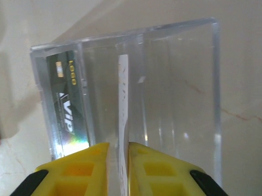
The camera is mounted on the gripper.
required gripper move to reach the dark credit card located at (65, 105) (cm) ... left by 3.8, up by 0.3, forward by 3.9
